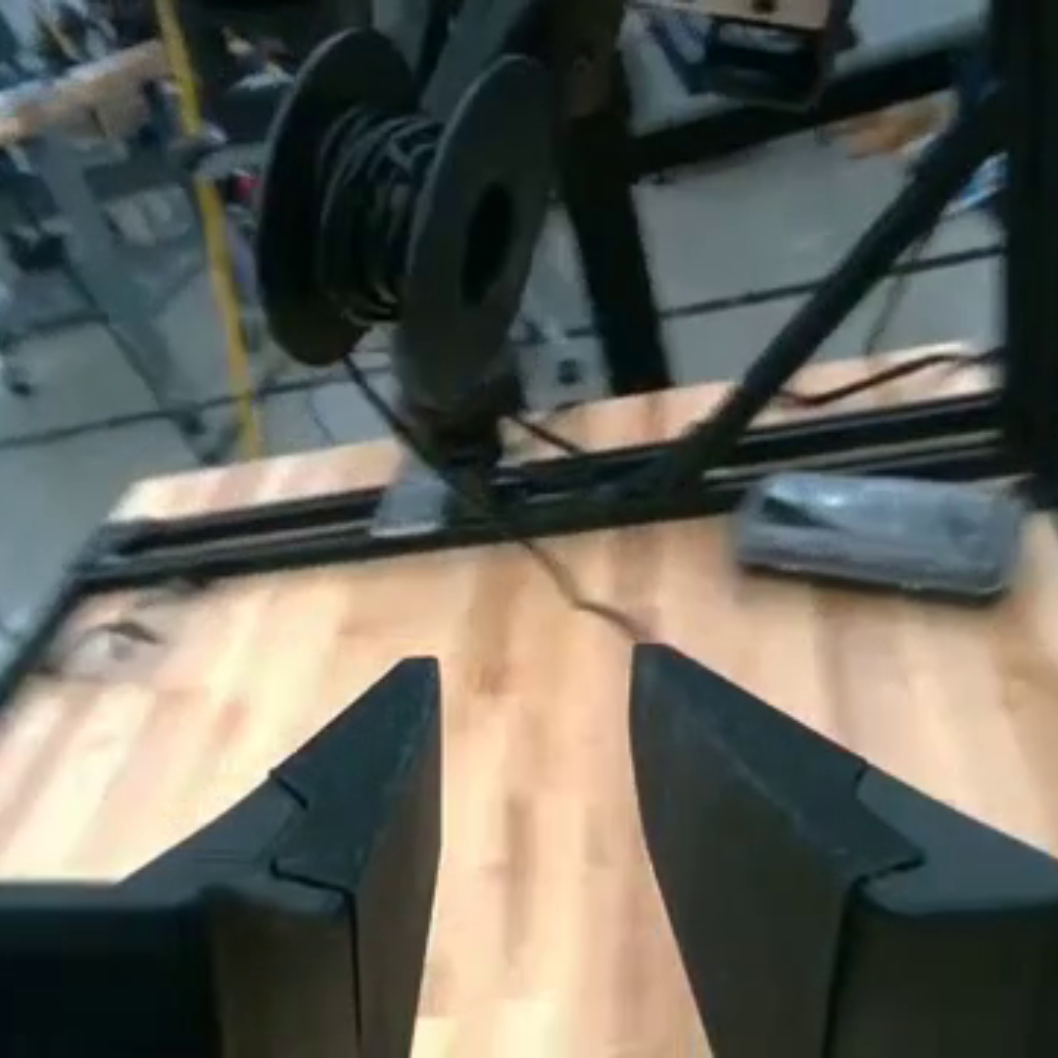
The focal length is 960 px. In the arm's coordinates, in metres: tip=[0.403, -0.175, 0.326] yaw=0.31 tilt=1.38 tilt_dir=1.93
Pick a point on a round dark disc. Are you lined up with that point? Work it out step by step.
Round dark disc: pixel (357, 74)
Spot straight below the gripper: below the image
Error right in the image ≈ -0.013 m
Error up in the image ≈ 0.125 m
Image right, in the arm's axes = (cos(yaw), sin(yaw)) = (cos(0.31), sin(0.31)) = (0.952, 0.305)
Image up, in the arm's axes = (-sin(yaw), cos(yaw)) = (-0.305, 0.952)
Move = error right × image right + error up × image up = -0.013 × (0.952, 0.305) + 0.125 × (-0.305, 0.952) = (-0.051, 0.115) m
Target = tip + move = (0.403, -0.175) + (-0.051, 0.115) = (0.352, -0.060) m
Distance to move = √((-0.051)² + 0.115²) = 0.126 m
Lined up (within 0.02 m)? 0.126 ≥ 0.02, so no
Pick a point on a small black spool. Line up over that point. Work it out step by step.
Small black spool: pixel (401, 192)
Spot straight below the gripper: below the image
Error right in the image ≈ -0.009 m
Error up in the image ≈ 0.104 m
Image right, in the arm's axes = (cos(yaw), sin(yaw)) = (cos(0.31), sin(0.31)) = (0.952, 0.305)
Image up, in the arm's axes = (-sin(yaw), cos(yaw)) = (-0.305, 0.952)
Move = error right × image right + error up × image up = -0.009 × (0.952, 0.305) + 0.104 × (-0.305, 0.952) = (-0.040, 0.096) m
Target = tip + move = (0.403, -0.175) + (-0.040, 0.096) = (0.363, -0.079) m
Distance to move = √((-0.040)² + 0.096²) = 0.104 m
Lined up to begin with (within 0.02 m)? 0.104 ≥ 0.02, so no
